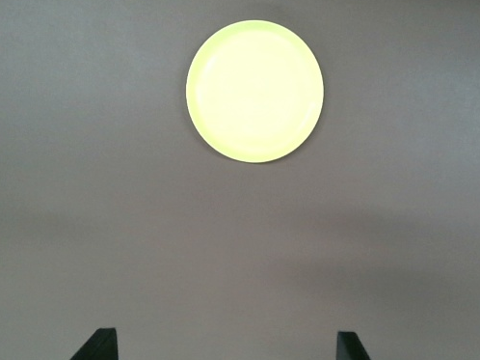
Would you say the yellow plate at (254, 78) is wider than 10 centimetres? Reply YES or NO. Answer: YES
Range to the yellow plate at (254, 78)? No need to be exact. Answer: 51 centimetres from the camera.
